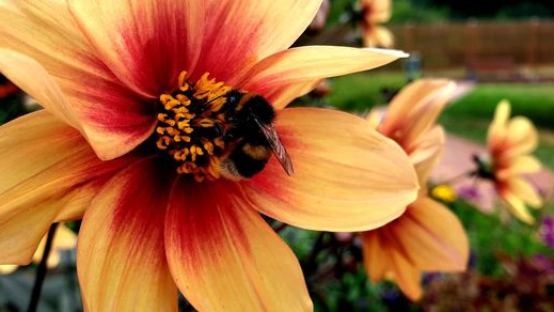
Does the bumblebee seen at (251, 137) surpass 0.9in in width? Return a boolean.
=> false
